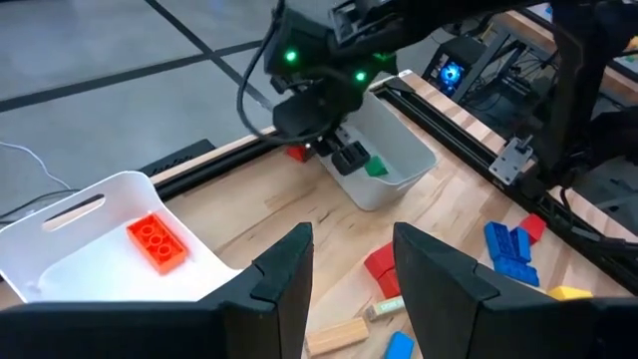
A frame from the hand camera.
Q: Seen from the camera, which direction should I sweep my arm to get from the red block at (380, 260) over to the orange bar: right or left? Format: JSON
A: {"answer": "left"}
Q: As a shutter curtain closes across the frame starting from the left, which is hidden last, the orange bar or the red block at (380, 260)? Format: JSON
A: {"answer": "the red block"}
